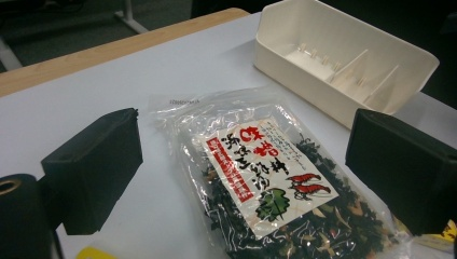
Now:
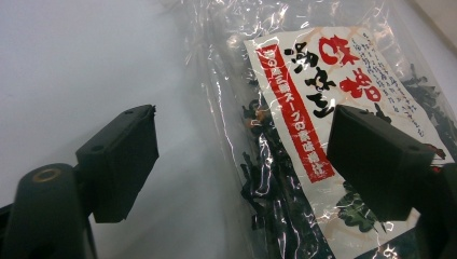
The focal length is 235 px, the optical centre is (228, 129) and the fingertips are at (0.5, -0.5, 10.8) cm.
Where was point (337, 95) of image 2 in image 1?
[252, 156]
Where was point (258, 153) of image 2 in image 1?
[211, 192]
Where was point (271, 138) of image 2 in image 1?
[218, 184]
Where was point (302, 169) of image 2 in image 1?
[236, 197]
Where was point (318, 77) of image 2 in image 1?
[241, 149]
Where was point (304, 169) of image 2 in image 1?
[237, 197]
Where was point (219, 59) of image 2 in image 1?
[187, 150]
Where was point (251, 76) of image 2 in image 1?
[204, 155]
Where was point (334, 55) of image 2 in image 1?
[249, 136]
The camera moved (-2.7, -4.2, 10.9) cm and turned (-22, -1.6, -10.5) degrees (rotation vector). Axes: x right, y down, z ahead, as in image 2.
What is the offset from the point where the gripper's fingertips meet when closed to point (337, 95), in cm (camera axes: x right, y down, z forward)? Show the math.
Same point in image 1: (252, 156)
Lens distortion: small
Without the rotation = (252, 156) rotated by (22, 1.6, 10.5) degrees = (262, 69)
Shift in x = 262 - 337 = -75 px
Pixels from centre = 262 - 228 = 34 px
Depth = (focal length * move right - pixels from centre * move ahead) / shift = (235 * (-2.7) - 34 * 10.9) / (-75) = (-634.5 - 370.6) / (-75) = -1005.1 / (-75) = 13.4 cm
Right of the camera = (x - centre x) * depth / focal length = (337 - 228) * 13.4 / 235 = 6.2 cm
Down from the camera = (y - centre y) * depth / focal length = (95 - 129) * 13.4 / 235 = -1.9 cm
Offset = (right, down, depth) - fingertips = (6.2, -1.9, 13.4) - (0.5, -0.5, 10.8) = (5.7, -1.4, 2.6) cm
Would closing now pinch that exact spot? no
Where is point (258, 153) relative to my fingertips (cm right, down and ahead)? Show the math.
Same point in image 1: (211, 192)
Lens distortion: small
Without the rotation = (211, 192) rotated by (22, 1.6, 10.5) degrees = (215, 97)
Shift in y = 97 - 153 = -56 px
Pixels from centre = 97 - 129 = -32 px
Depth = (focal length * move down - pixels from centre * move ahead) / shift = (235 * (-4.2) - (-32) * 10.9) / (-56) = (-987 - (-348.8)) / (-56) = -638.2 / (-56) = 11.4 cm
Right of the camera = (x - centre x) * depth / focal length = (258 - 228) * 11.4 / 235 = 1.5 cm
Down from the camera = (y - centre y) * depth / focal length = (153 - 129) * 11.4 / 235 = 1.2 cm
Offset = (right, down, depth) - fingertips = (1.5, 1.2, 11.4) - (0.5, -0.5, 10.8) = (1.0, 1.7, 0.6) cm
Would closing now pinch that exact spot? maybe
